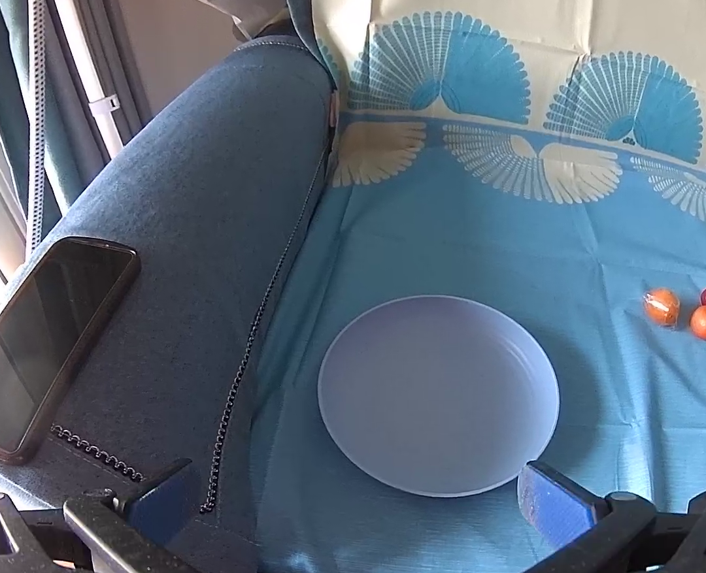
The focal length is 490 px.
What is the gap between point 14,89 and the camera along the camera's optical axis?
66.2cm

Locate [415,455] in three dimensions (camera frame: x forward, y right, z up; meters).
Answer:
(0.358, 0.048, -0.129)

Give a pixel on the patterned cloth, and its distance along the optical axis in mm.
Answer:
(574, 250), 534 mm

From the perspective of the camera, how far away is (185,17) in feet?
2.791

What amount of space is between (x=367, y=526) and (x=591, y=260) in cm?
39.4

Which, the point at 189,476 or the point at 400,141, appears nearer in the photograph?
the point at 189,476

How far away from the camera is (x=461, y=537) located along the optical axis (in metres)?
0.315

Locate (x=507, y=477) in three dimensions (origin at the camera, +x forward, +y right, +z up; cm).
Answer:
(32.8, 11.5, -13.9)

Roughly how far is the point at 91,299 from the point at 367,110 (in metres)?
0.522

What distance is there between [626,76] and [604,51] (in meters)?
0.052

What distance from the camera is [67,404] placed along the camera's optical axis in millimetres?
237

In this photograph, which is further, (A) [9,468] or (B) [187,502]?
(A) [9,468]

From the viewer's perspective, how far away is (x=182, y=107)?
0.501 meters

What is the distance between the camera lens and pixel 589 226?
563mm

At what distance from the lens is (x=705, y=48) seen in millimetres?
537

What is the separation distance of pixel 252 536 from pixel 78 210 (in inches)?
11.63

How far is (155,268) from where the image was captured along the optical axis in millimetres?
321

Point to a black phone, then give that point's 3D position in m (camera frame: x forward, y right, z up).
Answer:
(41, 345), at (0.250, -0.189, -0.030)

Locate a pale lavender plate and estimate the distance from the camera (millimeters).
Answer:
(440,394), 398 millimeters

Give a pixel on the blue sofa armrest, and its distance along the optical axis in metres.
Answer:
(195, 237), 0.363 metres
